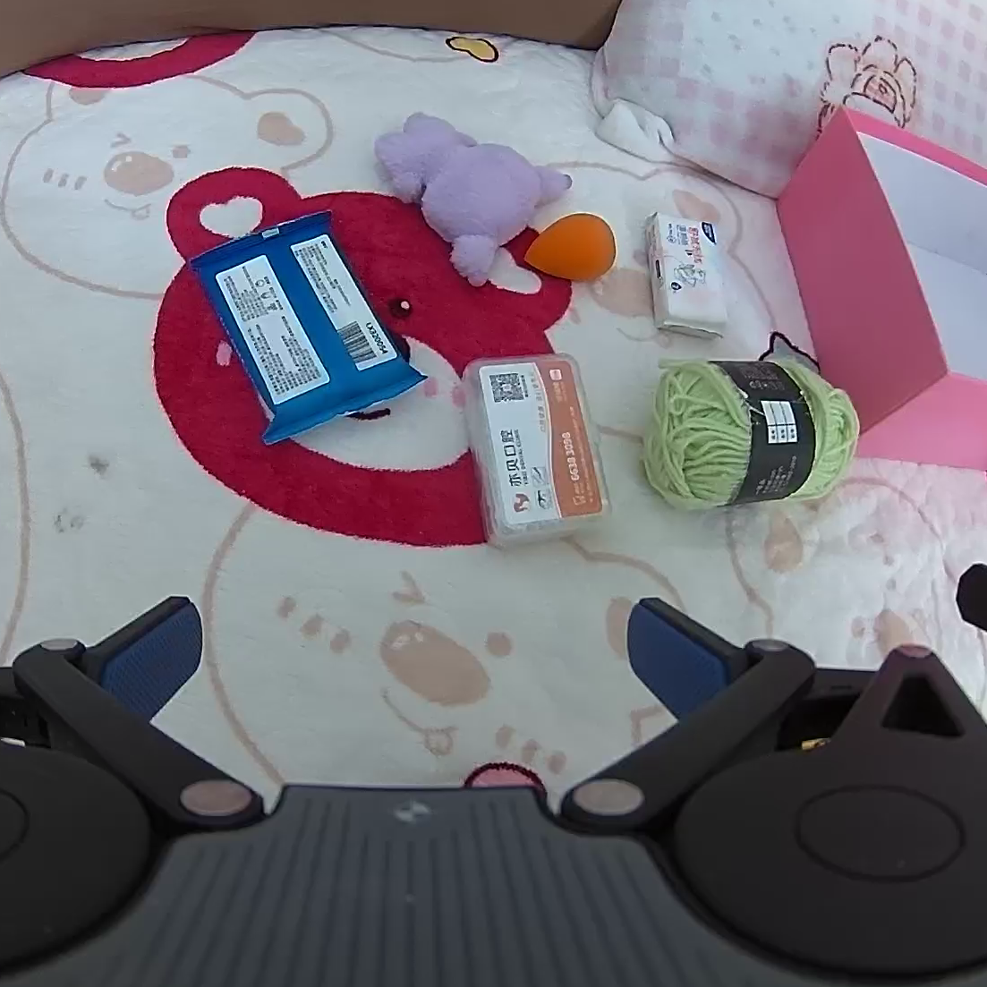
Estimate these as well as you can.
Input: If I flick the open pink box seen at (940, 398) sideways toward whichever left-or-right border of the image is closest, does it go right or left?
Output: right
Input: Knock the white tissue pack seen at (686, 273) into the orange label seen at (534, 447): which way does the orange label seen at (534, 447) go on camera, right or left?
Output: left
Input: Imagine looking back at the camera from the far side of the scene. Would the purple plush seen at (474, 192) be on your right or left compared to the white tissue pack seen at (686, 273)?
Output: right
Input: If the arm picks up the green yarn ball seen at (752, 431) and sets it down on the orange label seen at (534, 447), is its sideways motion in the image leftward?
Output: yes
Input: If you pan a magnifier upward starting at the photo's bottom edge, which of the white tissue pack seen at (686, 273) or the orange label seen at (534, 447) does it pass over first?
Output: the orange label
Input: To bring the orange sponge egg seen at (573, 246) horizontally closer to the blue wipes pack seen at (304, 322), is moving it rightward in the image the wrong way?
Output: yes
